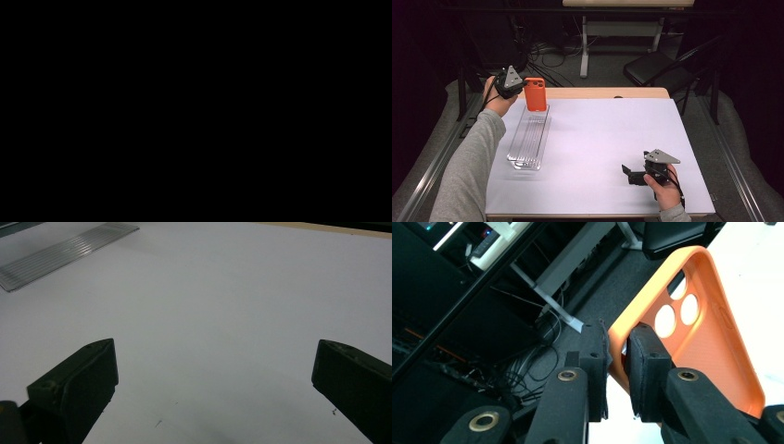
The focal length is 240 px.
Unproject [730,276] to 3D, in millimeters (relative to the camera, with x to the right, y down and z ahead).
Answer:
(217, -86, 349)

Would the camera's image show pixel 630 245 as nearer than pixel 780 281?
No

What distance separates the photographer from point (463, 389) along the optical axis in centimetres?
126.2

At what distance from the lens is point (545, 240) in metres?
1.737

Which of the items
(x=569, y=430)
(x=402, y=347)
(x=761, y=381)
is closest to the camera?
(x=569, y=430)

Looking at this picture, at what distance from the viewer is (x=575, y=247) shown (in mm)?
1579

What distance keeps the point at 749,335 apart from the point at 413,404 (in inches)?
52.76

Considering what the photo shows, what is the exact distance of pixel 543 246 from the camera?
173.8 cm

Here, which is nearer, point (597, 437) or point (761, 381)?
point (761, 381)

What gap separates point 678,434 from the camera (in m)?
0.068

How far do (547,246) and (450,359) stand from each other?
1.008 metres

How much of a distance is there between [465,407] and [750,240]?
4.511 feet

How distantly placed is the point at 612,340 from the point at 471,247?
1.461 metres

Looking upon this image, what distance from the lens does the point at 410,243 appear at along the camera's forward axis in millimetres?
1138

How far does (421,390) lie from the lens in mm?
1137

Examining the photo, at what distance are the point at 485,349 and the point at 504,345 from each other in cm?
13.0

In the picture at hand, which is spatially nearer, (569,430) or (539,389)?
(569,430)

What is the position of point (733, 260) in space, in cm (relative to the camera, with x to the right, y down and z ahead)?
(23.2, -11.5, 36.8)

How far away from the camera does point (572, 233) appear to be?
1.842 m

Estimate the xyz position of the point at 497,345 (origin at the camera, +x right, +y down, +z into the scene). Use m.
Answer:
(-0.593, 0.088, 1.587)

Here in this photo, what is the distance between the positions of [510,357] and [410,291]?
2.185ft

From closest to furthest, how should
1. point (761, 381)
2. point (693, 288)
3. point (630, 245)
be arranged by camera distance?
1. point (693, 288)
2. point (761, 381)
3. point (630, 245)

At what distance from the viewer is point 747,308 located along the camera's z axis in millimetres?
287
